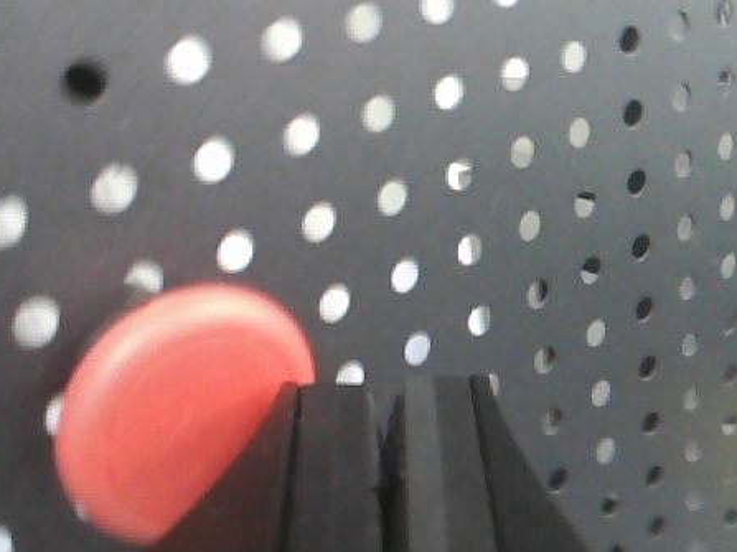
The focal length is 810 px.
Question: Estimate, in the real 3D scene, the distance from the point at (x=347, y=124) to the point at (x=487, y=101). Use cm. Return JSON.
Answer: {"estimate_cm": 3.1}

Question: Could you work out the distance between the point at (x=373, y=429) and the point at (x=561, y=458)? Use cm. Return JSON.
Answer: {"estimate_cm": 10.1}

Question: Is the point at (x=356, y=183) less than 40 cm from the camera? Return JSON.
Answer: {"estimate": true}

